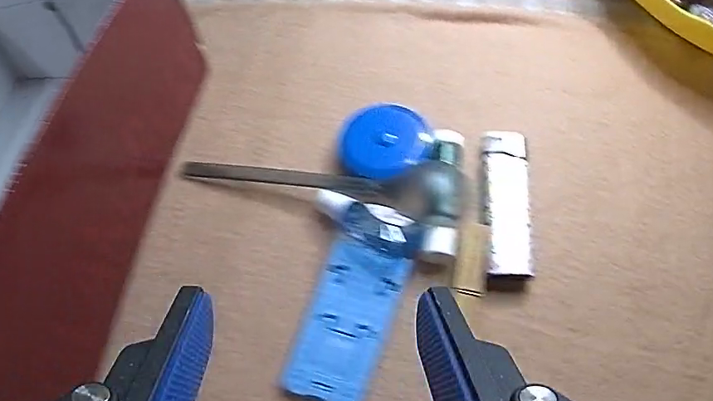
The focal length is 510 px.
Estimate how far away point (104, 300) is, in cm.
23.8
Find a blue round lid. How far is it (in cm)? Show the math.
Pixel: (382, 143)
Edge pixels: (336, 141), (432, 141)
Apparent span = 432 − 336 = 96 px
True span ≈ 5.1 cm
Depth = focal length × true span ÷ apparent span = 510 × 5.1 ÷ 96 = 27.1 cm
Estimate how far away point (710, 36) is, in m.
0.234
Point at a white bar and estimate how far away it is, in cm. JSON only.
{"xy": [506, 205], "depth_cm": 24.0}
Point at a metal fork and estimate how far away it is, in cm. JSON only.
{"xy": [261, 176], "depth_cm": 28.0}
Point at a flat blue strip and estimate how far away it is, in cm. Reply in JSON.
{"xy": [349, 321], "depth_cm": 22.6}
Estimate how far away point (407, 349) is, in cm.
22.0
